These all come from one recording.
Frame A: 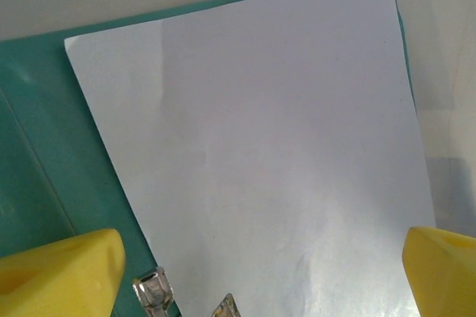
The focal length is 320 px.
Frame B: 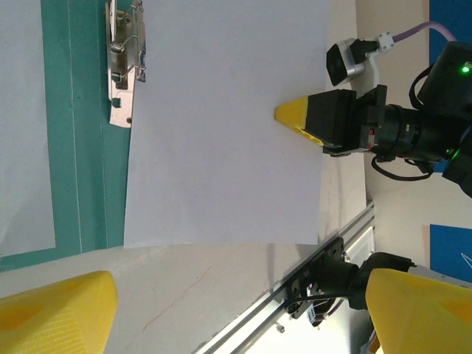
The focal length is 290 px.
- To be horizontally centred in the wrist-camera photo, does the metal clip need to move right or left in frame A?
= right
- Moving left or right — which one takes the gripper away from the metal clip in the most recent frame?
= right
